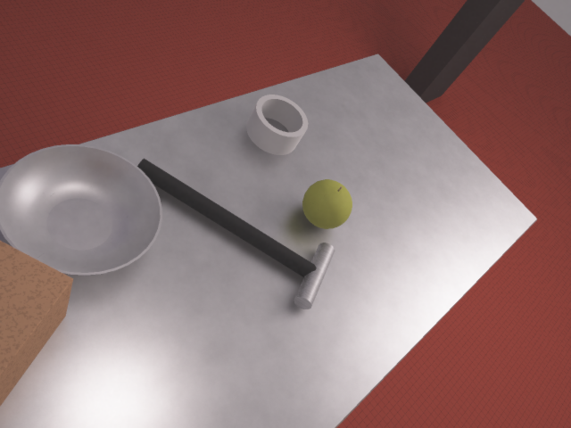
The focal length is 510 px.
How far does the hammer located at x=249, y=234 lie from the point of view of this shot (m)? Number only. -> 0.733
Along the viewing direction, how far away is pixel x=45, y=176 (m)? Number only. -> 0.657
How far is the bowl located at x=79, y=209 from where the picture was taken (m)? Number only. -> 0.667
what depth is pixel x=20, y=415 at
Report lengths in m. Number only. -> 0.517
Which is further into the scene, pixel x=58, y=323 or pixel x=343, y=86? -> pixel x=343, y=86
